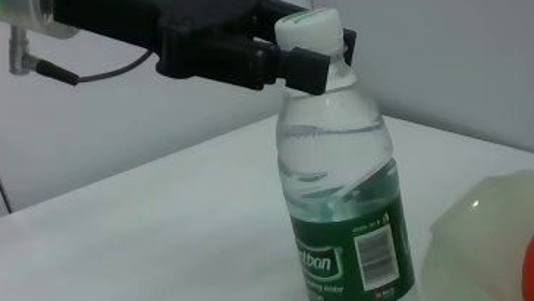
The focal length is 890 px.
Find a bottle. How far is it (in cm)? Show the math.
Position in the image: (338, 169)
Edge pixels: (285, 193), (396, 172)
Apparent size = √((396 - 285)² + (193 - 172)²) = 113 px
True size ≈ 5.8 cm
Depth = focal length · true size / apparent size = 890 · 5.8 / 113 = 45.7 cm
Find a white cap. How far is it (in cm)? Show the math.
Position in the image: (314, 30)
Edge pixels: (275, 31), (342, 31)
Apparent size = 342 - 275 = 67 px
True size ≈ 3.2 cm
Depth = focal length · true size / apparent size = 890 · 3.2 / 67 = 42.5 cm
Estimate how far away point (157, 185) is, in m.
0.836
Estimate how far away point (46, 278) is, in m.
0.687
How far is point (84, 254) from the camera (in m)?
0.716
